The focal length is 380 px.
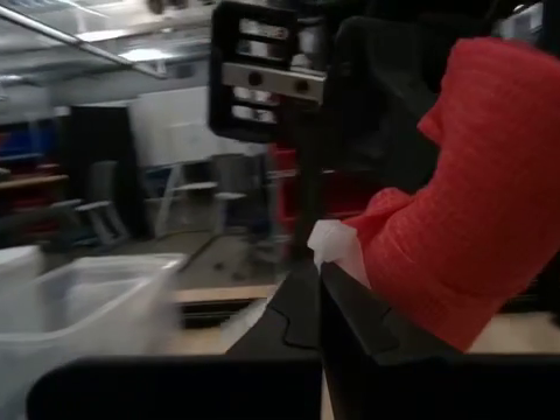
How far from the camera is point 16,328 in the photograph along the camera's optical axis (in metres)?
0.46

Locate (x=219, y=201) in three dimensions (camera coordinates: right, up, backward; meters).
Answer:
(-0.512, 0.074, -3.249)

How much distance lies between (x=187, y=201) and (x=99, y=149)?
1.50 m

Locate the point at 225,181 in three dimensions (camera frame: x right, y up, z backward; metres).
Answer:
(-0.494, 0.261, -3.477)

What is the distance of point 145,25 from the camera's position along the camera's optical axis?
4.59 m

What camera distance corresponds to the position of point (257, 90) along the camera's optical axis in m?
0.16

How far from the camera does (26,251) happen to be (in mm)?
2219

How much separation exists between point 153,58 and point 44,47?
1329 mm

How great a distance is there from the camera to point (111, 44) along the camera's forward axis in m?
4.89

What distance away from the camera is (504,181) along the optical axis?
0.295 feet

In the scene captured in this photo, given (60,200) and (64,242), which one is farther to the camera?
(60,200)

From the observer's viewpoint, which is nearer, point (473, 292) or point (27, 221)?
point (473, 292)

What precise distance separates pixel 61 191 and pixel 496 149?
434.3 centimetres

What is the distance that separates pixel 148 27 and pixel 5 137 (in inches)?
83.97

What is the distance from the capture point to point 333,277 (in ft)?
0.30

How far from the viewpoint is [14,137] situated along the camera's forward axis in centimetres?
447.5

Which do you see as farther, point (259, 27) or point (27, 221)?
point (27, 221)

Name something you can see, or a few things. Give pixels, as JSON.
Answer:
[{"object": "clear bag", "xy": [333, 244]}]
